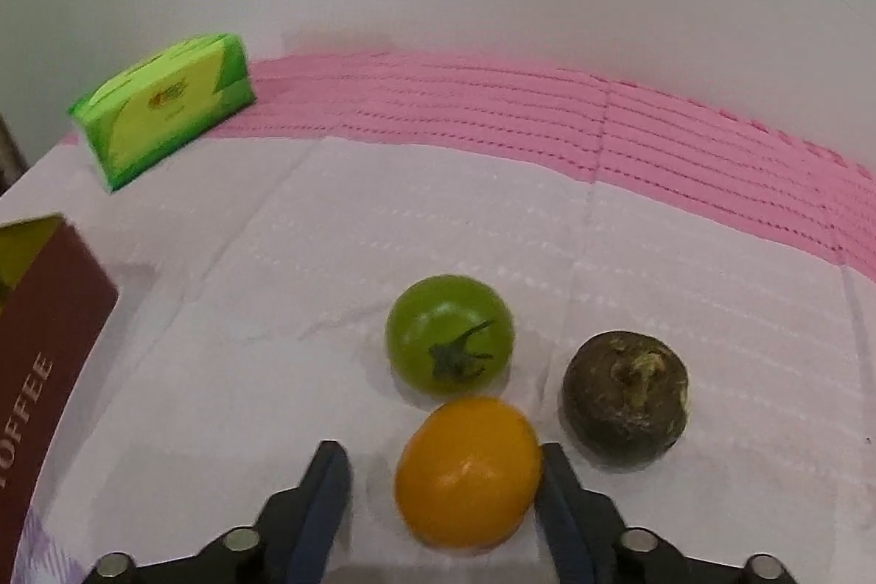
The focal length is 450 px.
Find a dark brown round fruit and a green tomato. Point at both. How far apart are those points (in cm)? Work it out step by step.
Dark brown round fruit: pixel (626, 389), depth: about 11.5 cm
Green tomato: pixel (450, 329), depth: about 12.2 cm
Difference in the image plane: about 5.1 cm
Depth difference = 12.2 - 11.5 = 0.7 cm
Total distance = sqrt(difference in the image plane^2 + depth difference^2) = sqrt(5.1^2 + 0.7^2) = 5.1 cm
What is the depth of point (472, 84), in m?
0.283
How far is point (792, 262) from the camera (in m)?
0.169
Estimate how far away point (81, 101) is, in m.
0.233
